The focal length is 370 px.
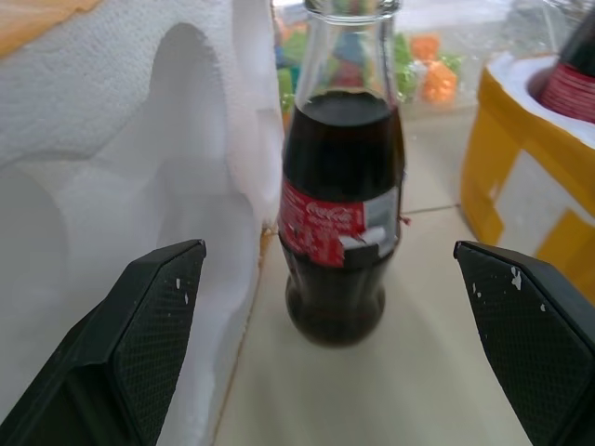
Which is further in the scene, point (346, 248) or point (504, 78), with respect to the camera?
point (504, 78)

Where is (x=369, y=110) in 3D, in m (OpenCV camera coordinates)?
(0.026, -0.041, 0.130)

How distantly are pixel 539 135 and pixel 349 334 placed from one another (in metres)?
0.148

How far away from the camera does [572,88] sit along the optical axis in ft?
0.616

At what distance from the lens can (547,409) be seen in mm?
66

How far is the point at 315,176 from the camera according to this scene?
0.140 m

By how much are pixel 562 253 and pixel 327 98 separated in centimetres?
14.5

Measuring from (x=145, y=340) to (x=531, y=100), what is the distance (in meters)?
0.224

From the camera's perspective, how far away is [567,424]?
61 millimetres

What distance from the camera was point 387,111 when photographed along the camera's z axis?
13.3cm

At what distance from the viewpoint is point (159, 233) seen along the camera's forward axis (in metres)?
0.138

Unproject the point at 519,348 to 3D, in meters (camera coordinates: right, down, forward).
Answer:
(0.045, 0.026, 0.074)

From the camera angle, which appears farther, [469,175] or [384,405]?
[469,175]

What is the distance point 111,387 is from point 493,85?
0.248 m

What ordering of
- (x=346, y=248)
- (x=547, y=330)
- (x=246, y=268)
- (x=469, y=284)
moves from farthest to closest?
(x=246, y=268)
(x=346, y=248)
(x=469, y=284)
(x=547, y=330)

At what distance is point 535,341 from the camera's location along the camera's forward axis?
0.069 m

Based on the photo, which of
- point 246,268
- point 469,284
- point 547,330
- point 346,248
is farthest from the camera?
point 246,268

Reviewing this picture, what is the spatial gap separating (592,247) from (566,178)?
34mm

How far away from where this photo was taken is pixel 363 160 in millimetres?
134

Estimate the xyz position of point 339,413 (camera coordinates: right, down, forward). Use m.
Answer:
(0.022, 0.101, 0.194)

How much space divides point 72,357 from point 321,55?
11.3 cm

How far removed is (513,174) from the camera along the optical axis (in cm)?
21.2
